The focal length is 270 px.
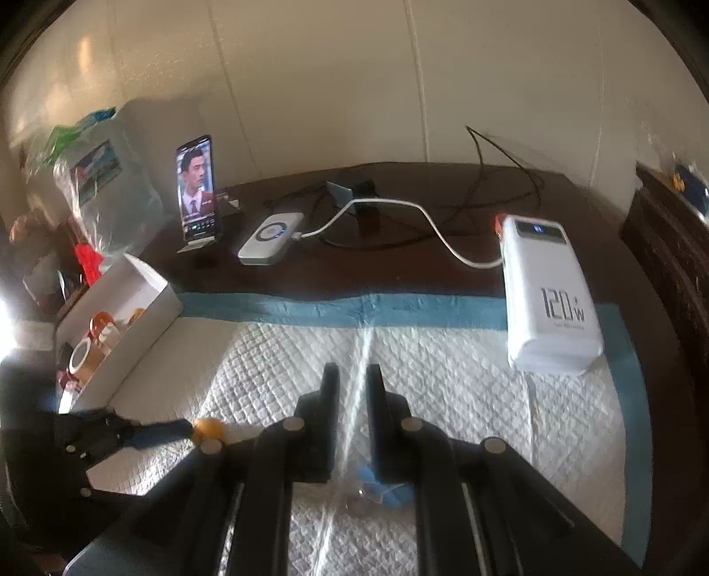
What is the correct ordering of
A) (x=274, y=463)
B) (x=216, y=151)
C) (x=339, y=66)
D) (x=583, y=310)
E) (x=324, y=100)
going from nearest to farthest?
1. (x=274, y=463)
2. (x=583, y=310)
3. (x=339, y=66)
4. (x=324, y=100)
5. (x=216, y=151)

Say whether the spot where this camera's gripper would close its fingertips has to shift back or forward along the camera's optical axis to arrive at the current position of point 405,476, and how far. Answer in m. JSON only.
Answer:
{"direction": "back", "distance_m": 0.069}

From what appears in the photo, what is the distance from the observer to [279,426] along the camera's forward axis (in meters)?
0.074

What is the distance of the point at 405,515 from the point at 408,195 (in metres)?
0.379

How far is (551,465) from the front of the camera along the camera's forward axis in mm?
112

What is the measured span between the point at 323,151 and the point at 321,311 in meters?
0.428

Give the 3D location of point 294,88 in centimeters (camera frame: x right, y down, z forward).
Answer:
(-11.7, -42.2, 42.1)

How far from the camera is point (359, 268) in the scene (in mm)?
272

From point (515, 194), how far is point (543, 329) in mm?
301

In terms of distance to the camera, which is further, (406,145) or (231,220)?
(406,145)

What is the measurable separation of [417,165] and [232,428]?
495 millimetres

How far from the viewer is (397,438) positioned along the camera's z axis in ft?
0.234

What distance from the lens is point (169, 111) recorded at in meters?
0.465

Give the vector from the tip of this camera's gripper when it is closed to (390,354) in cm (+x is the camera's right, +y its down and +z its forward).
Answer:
(2.7, 0.4, 6.8)

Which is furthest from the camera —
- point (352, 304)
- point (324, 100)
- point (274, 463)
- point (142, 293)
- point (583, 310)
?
point (324, 100)

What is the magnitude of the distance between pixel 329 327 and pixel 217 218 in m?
0.271

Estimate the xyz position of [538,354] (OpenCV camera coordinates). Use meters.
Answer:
(0.121, 0.036, 0.145)

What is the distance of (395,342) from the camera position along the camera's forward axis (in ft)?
0.664

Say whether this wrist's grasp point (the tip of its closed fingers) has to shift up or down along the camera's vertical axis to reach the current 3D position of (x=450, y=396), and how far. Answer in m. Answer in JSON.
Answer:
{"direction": "down", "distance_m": 0.028}

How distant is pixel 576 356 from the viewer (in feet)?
0.437

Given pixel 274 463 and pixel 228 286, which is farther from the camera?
pixel 228 286

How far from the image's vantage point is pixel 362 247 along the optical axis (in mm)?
297

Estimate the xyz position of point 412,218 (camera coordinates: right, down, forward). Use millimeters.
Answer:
(75, -101, 325)

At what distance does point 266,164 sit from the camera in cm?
56.1

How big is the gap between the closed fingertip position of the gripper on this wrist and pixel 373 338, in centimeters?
8.1

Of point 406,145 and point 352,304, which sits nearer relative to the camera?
point 352,304
